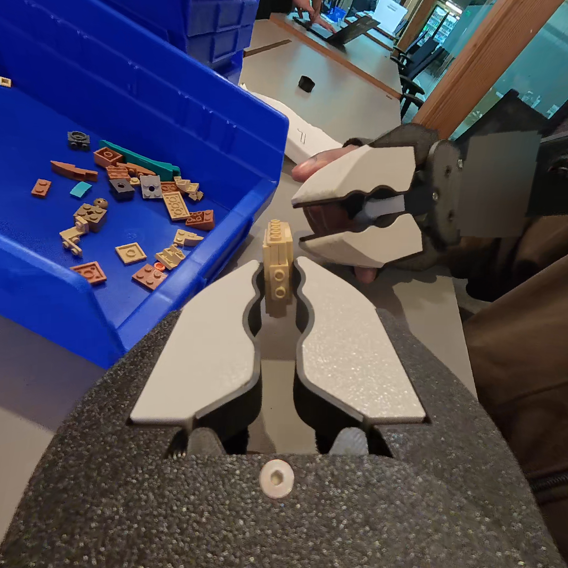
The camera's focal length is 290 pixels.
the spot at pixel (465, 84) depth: 130.7 centimeters.
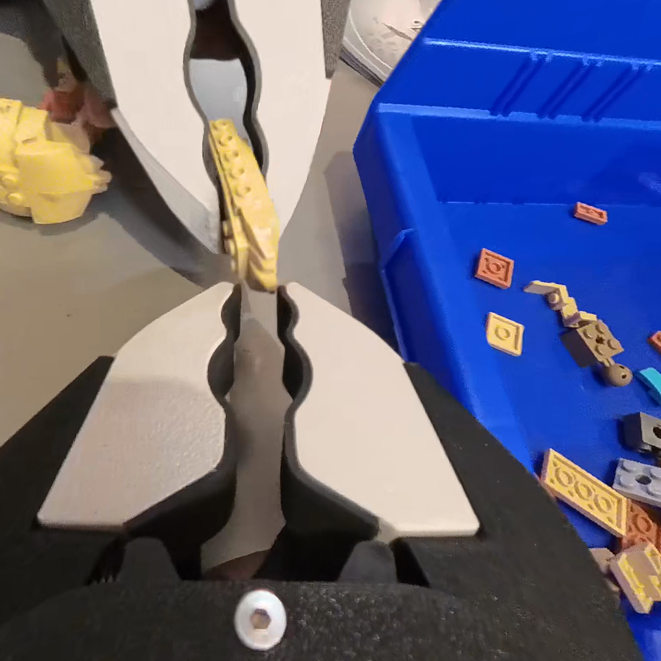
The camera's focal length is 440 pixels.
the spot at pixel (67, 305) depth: 15.7 centimeters.
